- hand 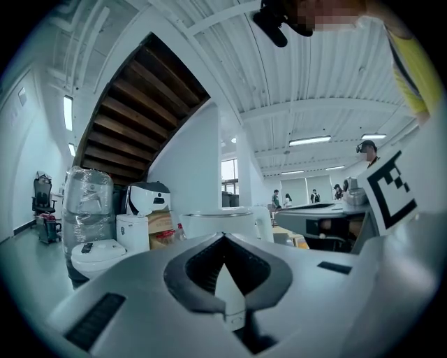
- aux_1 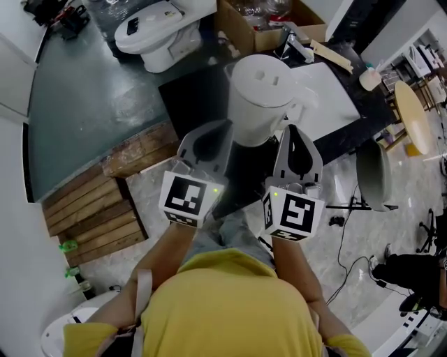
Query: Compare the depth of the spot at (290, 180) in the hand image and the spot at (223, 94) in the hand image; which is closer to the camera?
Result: spot at (223, 94) in the hand image
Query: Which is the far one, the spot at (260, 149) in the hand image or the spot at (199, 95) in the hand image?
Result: spot at (260, 149) in the hand image
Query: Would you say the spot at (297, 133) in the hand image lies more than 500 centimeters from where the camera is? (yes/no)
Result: No.
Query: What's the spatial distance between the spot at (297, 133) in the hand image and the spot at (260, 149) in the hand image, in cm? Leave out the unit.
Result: 132
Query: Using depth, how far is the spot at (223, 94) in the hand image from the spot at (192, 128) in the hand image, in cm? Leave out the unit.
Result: 76
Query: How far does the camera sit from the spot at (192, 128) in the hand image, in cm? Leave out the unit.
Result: 173
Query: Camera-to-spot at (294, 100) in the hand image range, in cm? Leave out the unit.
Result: 157
